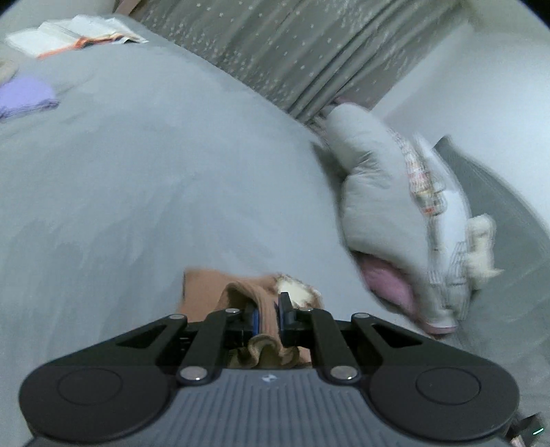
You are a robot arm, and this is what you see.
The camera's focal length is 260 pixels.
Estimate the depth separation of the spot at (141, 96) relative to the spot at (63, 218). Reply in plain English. 27.5 cm, approximately.
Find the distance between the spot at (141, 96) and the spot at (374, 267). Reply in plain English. I'd say 73.6 cm.
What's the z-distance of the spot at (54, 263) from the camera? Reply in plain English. Roughly 20.6 cm from the viewpoint.
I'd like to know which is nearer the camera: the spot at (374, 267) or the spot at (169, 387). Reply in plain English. It looks like the spot at (169, 387) is nearer.
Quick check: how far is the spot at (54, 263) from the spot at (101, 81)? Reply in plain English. ~51.9 cm
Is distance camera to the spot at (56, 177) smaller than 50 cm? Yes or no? yes
